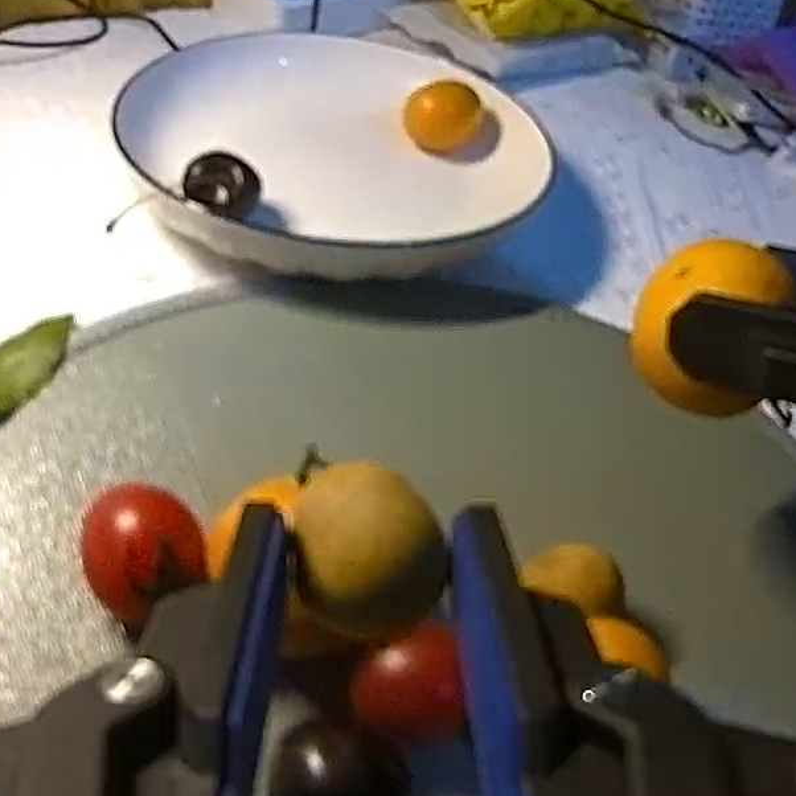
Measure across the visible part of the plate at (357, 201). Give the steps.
True span ≈ 16.9 cm
Edges: (115, 136), (551, 180)
Span in the image = √((551 − 115)² + (180 − 136)²) = 438 px
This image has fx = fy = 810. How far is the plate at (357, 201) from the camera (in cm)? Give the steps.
Depth = focal length × true span / span in the image = 810 × 16.9 / 438 = 31.3 cm
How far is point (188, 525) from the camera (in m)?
0.167
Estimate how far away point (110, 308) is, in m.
0.255
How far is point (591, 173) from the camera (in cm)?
37.2
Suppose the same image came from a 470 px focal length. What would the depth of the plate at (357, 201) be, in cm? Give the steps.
Depth = focal length × true span / span in the image = 470 × 16.9 / 438 = 18.1 cm
